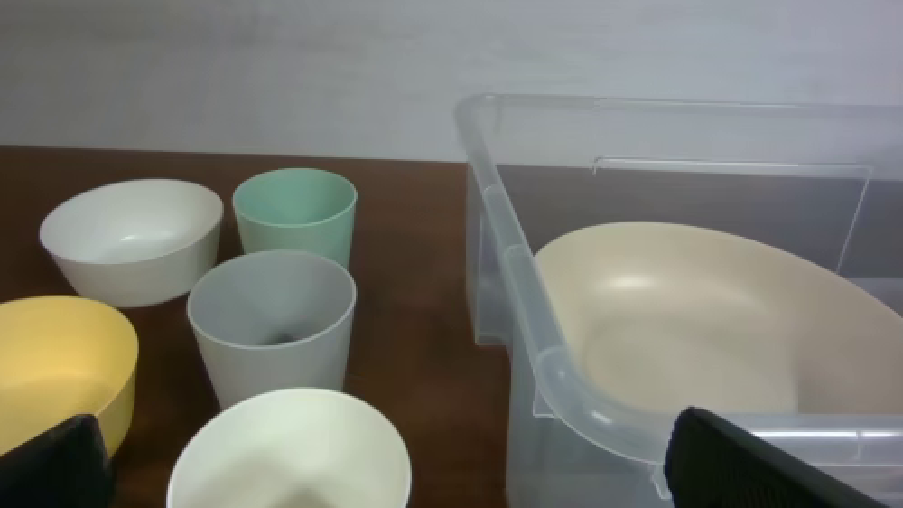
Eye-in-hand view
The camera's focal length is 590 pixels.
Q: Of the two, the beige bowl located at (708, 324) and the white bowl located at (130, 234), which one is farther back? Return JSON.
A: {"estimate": "white bowl"}
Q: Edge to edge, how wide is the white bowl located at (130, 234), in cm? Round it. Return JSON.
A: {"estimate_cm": 11}
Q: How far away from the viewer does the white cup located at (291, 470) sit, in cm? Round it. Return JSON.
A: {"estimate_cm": 23}
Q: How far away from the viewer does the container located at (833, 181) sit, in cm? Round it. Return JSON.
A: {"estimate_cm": 40}
